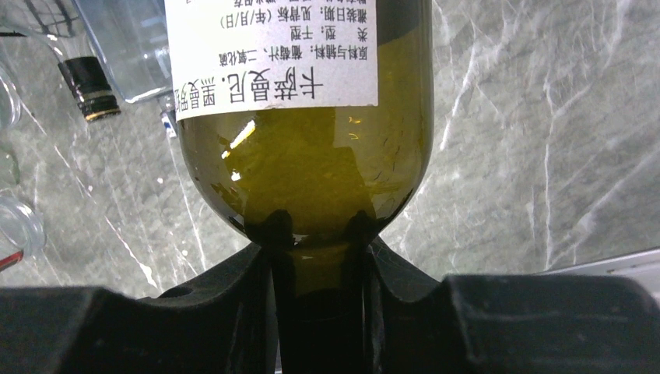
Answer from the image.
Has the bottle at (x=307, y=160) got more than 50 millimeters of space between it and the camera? yes
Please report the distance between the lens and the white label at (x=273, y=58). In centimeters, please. approx. 7.8 centimeters
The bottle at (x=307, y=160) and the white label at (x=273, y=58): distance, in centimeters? approx. 2.5 centimeters
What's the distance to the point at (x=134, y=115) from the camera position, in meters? approx. 0.351 meters
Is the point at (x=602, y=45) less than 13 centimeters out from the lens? no
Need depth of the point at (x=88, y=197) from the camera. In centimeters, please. approx. 42.0 centimeters
